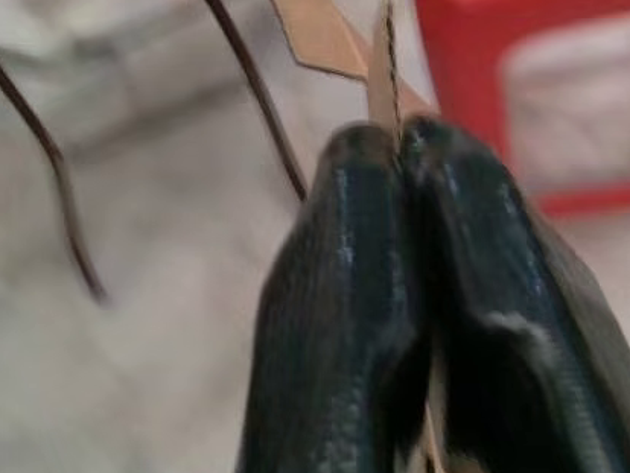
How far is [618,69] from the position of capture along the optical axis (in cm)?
89.3

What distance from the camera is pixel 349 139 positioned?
3.13 inches

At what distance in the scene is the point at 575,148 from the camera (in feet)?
2.843

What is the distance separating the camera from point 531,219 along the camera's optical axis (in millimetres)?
65

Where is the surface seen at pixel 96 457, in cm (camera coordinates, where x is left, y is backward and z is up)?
(35.2, -104.0, -35.5)

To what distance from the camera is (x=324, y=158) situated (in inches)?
3.02

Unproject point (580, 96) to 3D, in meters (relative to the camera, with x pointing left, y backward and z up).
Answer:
(-0.400, -0.903, 0.210)

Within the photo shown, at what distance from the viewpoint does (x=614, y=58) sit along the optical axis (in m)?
0.905

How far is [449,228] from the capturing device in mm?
64

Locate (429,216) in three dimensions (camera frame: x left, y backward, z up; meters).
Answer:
(-0.013, -0.067, 0.002)

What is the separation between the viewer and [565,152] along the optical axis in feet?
2.867

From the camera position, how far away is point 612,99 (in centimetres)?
87.2
